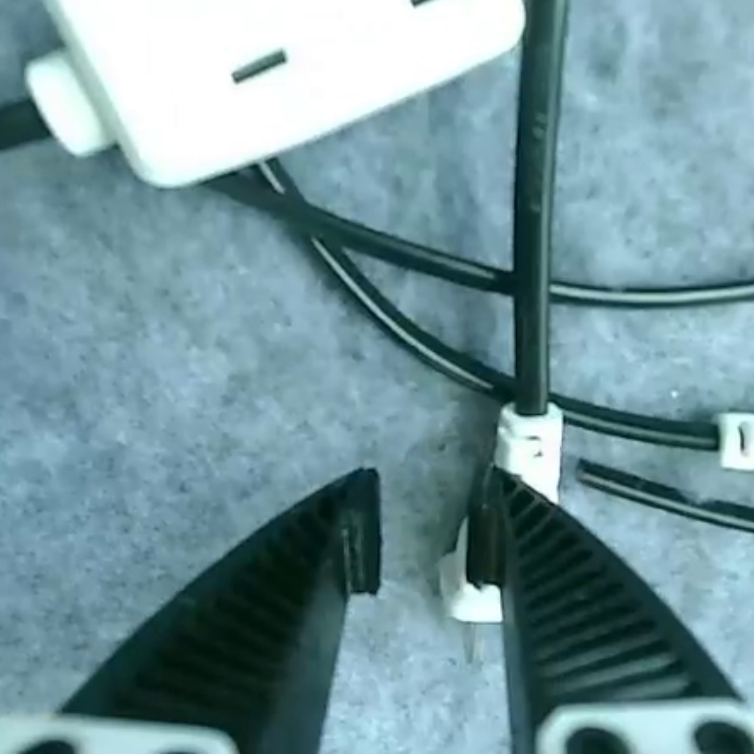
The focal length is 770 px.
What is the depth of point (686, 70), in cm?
11.0
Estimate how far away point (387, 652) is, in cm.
14.8
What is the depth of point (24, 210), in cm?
11.4
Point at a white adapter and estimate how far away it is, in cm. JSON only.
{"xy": [220, 51], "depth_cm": 8.5}
